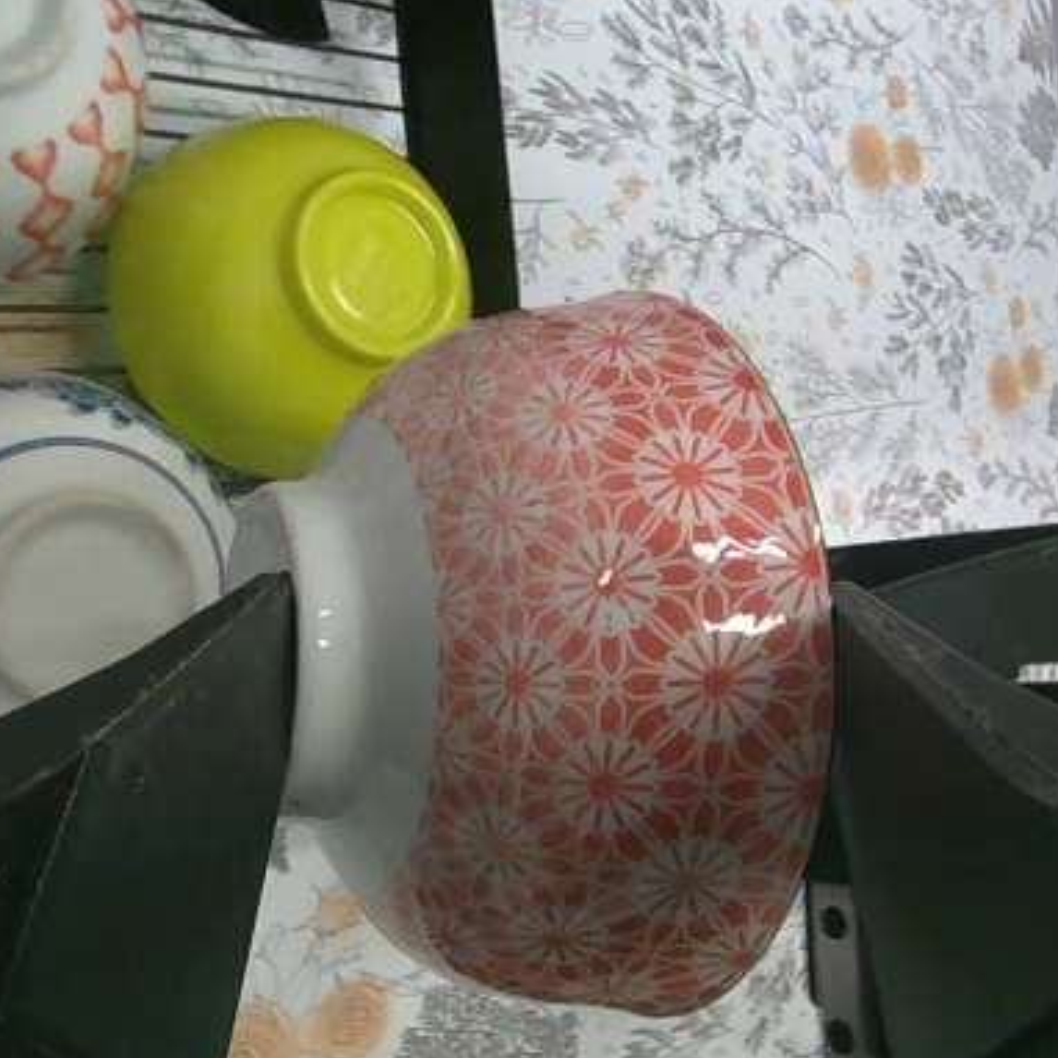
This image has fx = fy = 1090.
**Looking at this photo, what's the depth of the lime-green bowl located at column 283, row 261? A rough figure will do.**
0.28 m

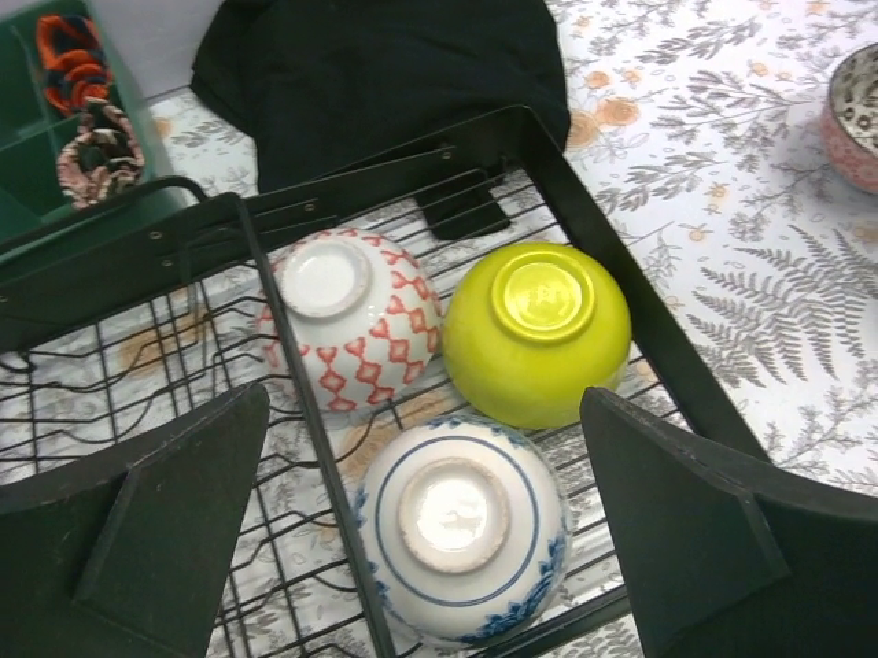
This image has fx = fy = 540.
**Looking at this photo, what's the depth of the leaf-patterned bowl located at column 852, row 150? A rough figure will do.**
0.33 m

